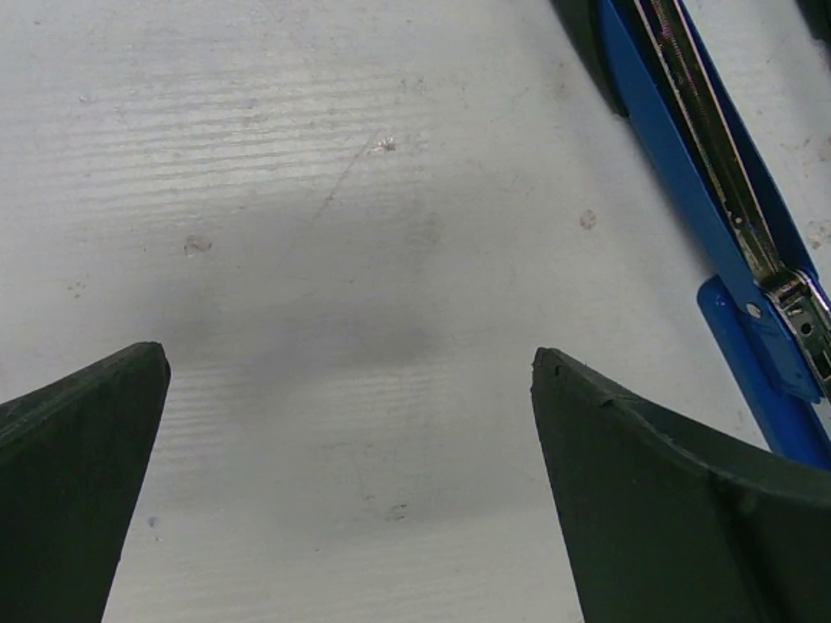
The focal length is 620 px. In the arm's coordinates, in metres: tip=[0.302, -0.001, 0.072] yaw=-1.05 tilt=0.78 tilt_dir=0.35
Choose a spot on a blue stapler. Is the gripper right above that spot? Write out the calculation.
Blue stapler: pixel (777, 328)
Where the gripper would land: (324, 312)
Error right in the picture ≈ 0.154 m
Error up in the picture ≈ -0.004 m
Picture right, in the arm's axes = (cos(yaw), sin(yaw)) = (cos(-1.05), sin(-1.05)) = (0.498, -0.867)
Picture up, in the arm's axes = (-sin(yaw), cos(yaw)) = (0.867, 0.498)
Move = error right × picture right + error up × picture up = 0.154 × (0.498, -0.867) + (-0.004) × (0.867, 0.498) = (0.073, -0.136) m
New position = tip + move = (0.302, -0.001) + (0.073, -0.136) = (0.375, -0.137) m
Length of the move = √(0.073² + (-0.136)²) = 0.154 m
Lined up (within 0.02 m)? 0.154 ≥ 0.02, so no
